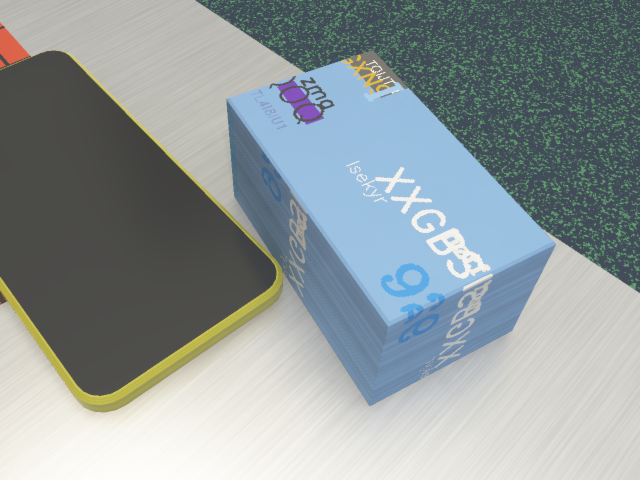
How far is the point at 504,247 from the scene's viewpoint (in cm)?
18.5

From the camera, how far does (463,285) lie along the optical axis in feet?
0.580

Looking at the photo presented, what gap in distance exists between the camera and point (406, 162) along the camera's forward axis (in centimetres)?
20.2

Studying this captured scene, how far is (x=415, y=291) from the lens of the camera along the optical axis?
175 mm

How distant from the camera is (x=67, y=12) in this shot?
31.4cm

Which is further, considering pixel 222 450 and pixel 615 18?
pixel 615 18

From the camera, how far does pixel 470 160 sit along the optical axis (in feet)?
0.667

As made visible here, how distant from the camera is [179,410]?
0.666ft

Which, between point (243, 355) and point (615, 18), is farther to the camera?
point (615, 18)

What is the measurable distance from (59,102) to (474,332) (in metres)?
0.174

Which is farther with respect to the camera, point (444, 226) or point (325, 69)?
point (325, 69)

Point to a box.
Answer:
[381, 221]

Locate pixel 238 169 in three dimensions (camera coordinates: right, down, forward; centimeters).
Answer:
(-2.7, -2.3, 23.4)

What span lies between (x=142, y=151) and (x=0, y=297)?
69 millimetres

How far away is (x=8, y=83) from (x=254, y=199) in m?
0.116

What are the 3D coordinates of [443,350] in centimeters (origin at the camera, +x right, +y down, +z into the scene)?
(3.5, 3.2, 20.3)

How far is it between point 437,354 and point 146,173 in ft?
0.386

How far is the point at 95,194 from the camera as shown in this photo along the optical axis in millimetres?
239
